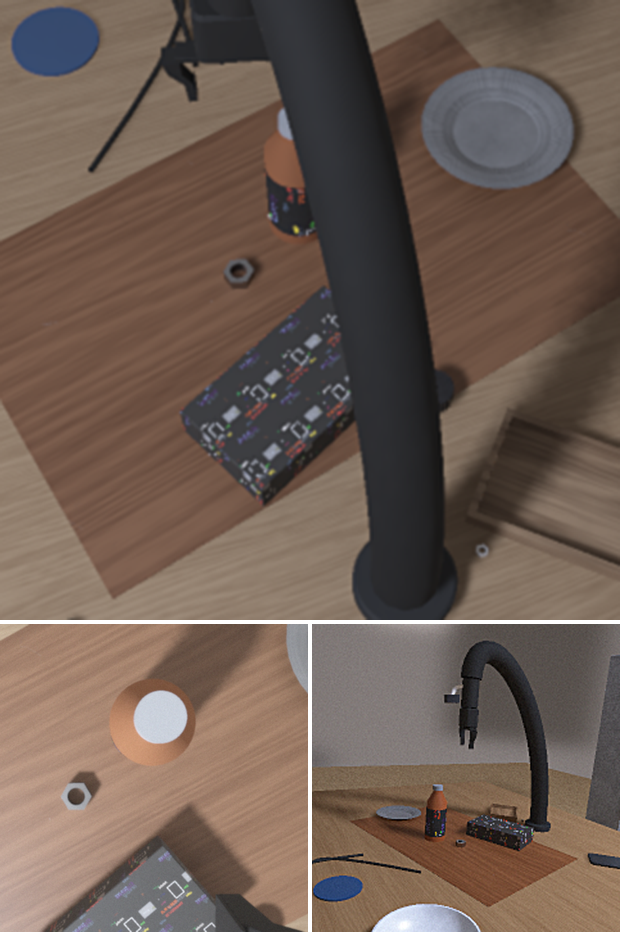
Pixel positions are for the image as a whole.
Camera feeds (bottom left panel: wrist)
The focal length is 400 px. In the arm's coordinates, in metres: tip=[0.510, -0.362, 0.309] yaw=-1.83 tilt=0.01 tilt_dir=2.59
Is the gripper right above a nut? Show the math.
Nut: pixel (72, 804)
Spot straight below the gripper: (103, 796)
Offset right in the picture ≈ -0.028 m
Offset up in the picture ≈ -0.006 m
Picture right, in the arm's axes = (cos(yaw), sin(yaw)) = (cos(-1.83), sin(-1.83)) = (-0.256, -0.967)
Picture up, in the arm's axes = (-sin(yaw), cos(yaw)) = (0.967, -0.256)
Move = offset right * picture right + offset up * picture up = -0.028 * (-0.256, -0.967) + (-0.006) * (0.967, -0.256) = (0.001, 0.029) m
Target = tip + move = (0.510, -0.362) + (0.001, 0.029) = (0.511, -0.333) m
Distance to move = sqrt(0.001^2 + 0.029^2) = 0.029 m
Lined up (within 0.02 m)? 0.029 >= 0.02, so no
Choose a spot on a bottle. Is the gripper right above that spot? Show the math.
Bottle: pixel (152, 722)
Spot straight below the gripper: (103, 796)
Offset right in the picture ≈ 0.033 m
Offset up in the picture ≈ 0.063 m
Picture right, in the arm's axes = (cos(yaw), sin(yaw)) = (cos(-1.83), sin(-1.83)) = (-0.256, -0.967)
Picture up, in the arm's axes = (-sin(yaw), cos(yaw)) = (0.967, -0.256)
Move = offset right * picture right + offset up * picture up = 0.033 * (-0.256, -0.967) + 0.063 * (0.967, -0.256) = (0.052, -0.048) m
Target = tip + move = (0.510, -0.362) + (0.052, -0.048) = (0.562, -0.410) m
Distance to move = sqrt(0.052^2 + (-0.048)^2) = 0.071 m
Lined up (within 0.02 m)? 0.071 >= 0.02, so no
